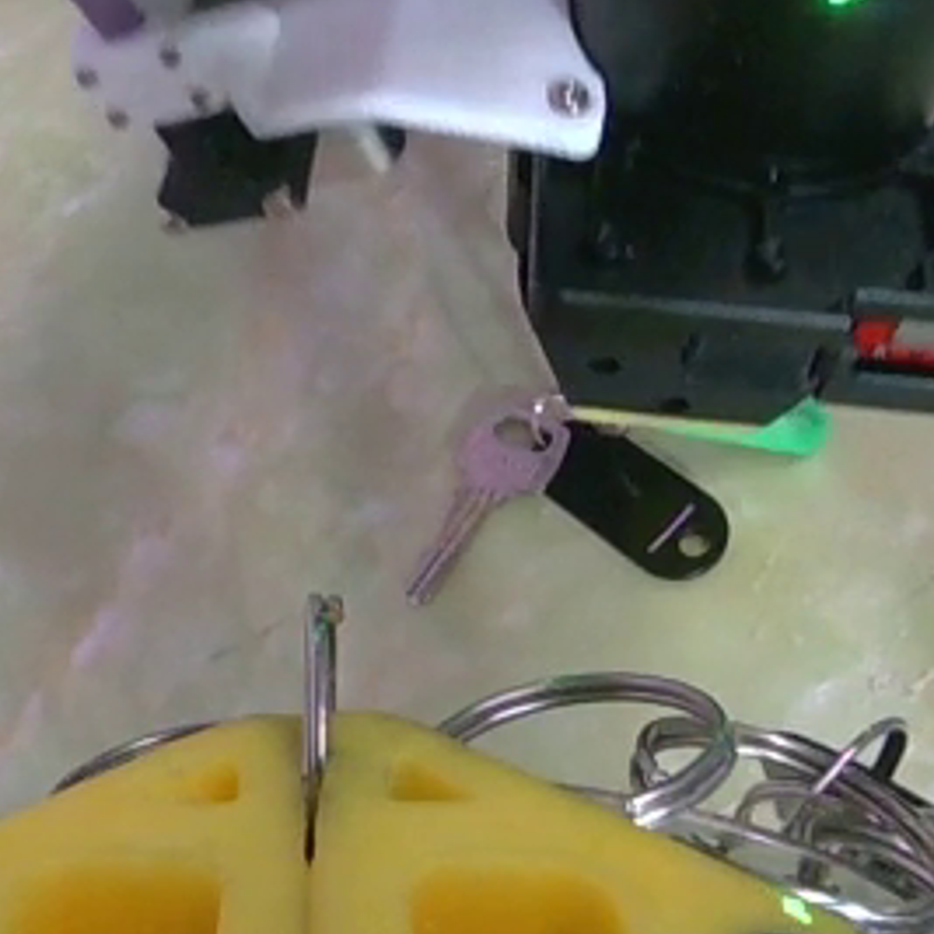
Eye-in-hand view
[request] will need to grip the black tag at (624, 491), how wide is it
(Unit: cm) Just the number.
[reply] 2.2
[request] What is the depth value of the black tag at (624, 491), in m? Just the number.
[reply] 0.300
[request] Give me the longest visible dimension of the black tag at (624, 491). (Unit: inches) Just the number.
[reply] 1.5
